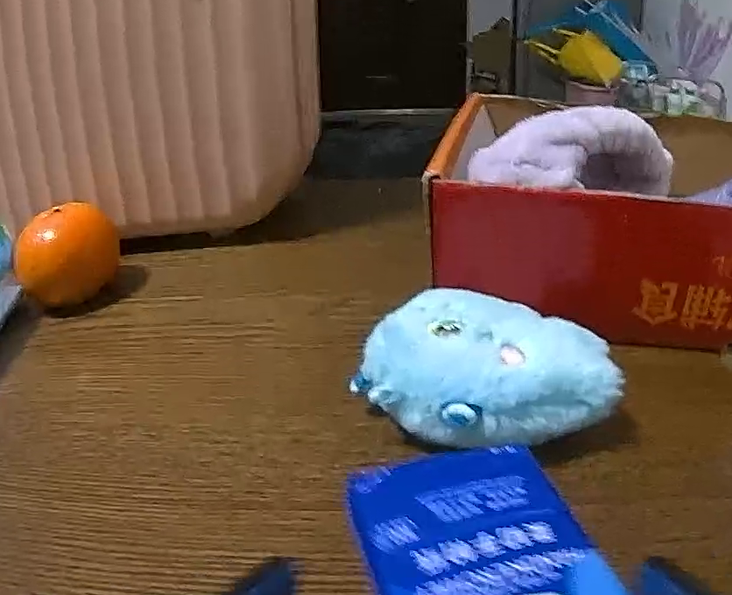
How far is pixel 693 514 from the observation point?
17.8 centimetres

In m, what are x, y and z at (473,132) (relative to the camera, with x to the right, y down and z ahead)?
(0.061, -0.099, 0.378)

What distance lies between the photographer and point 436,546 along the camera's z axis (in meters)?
0.15

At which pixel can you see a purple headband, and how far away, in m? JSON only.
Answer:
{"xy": [574, 150], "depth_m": 0.251}

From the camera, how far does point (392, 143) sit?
118.6 cm

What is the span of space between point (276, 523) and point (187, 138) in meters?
0.26

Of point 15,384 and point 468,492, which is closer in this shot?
point 468,492

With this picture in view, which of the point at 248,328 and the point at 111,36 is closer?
the point at 248,328

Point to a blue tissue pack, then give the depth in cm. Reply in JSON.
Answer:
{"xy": [496, 588], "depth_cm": 13.3}

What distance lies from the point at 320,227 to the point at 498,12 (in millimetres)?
4391

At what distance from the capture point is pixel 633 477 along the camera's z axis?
19.6 cm

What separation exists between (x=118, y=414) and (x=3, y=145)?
9.44 inches

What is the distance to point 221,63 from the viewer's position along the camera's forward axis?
0.35m

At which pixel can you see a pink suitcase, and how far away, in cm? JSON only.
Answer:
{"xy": [106, 58], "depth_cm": 35.3}

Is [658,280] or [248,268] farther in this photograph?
[248,268]

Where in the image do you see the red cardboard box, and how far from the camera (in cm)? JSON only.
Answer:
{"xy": [649, 277], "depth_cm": 25.2}

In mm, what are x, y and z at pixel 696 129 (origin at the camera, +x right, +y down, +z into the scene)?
(230, -130, 420)

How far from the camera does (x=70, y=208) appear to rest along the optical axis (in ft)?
1.14

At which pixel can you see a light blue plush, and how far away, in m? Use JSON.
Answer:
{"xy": [487, 382], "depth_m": 0.197}

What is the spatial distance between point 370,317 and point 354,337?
0.80 inches

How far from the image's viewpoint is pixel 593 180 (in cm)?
29.1

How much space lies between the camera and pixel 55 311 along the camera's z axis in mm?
349
